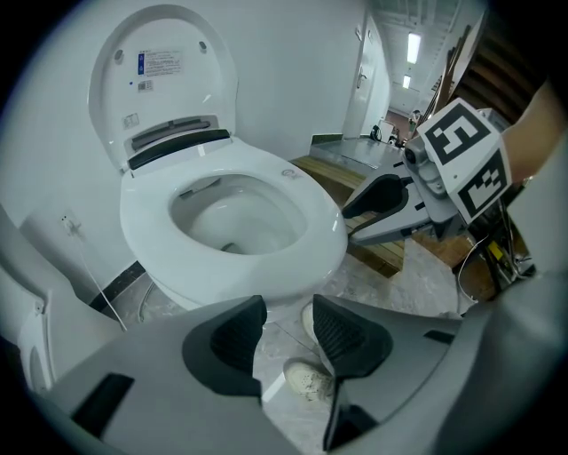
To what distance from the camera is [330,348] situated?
0.231ft

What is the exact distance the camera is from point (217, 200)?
40.9 centimetres

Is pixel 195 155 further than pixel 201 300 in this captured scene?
Yes

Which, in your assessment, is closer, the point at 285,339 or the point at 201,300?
the point at 201,300

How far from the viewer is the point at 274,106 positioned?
0.636m

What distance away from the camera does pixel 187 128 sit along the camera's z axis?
0.331 m

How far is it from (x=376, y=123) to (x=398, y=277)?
194.06 inches

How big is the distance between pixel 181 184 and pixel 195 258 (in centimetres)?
21.7

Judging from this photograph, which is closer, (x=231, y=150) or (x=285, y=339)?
(x=231, y=150)

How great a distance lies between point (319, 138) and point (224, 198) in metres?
1.268

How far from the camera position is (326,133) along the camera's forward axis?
1262 millimetres

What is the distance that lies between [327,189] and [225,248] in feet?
2.616

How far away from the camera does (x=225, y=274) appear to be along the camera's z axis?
0.121 metres

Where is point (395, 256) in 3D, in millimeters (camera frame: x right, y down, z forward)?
(567, 143, 577)

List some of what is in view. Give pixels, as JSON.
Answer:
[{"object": "seat", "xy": [297, 192]}, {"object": "lid", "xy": [163, 80]}]

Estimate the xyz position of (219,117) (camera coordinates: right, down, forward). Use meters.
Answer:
(-0.229, -0.382, 0.354)

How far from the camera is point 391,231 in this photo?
0.127 meters

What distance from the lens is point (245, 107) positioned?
517 mm
